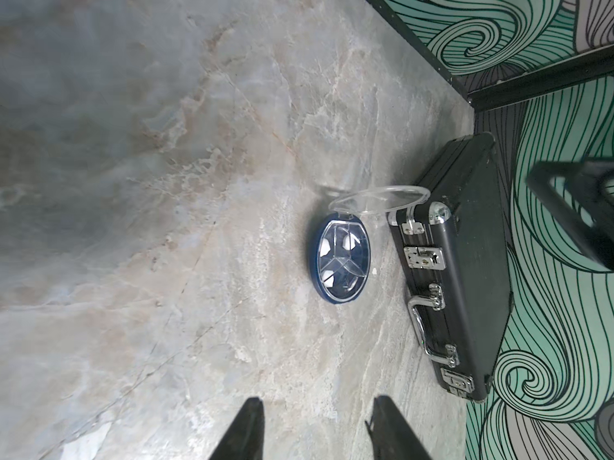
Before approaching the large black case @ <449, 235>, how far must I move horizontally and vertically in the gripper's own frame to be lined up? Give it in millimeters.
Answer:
Right: 135 millimeters / down: 28 millimeters
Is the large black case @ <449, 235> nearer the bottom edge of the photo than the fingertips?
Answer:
No
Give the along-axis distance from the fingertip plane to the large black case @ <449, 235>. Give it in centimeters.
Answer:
19.4 centimeters
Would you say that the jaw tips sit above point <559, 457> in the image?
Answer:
Yes
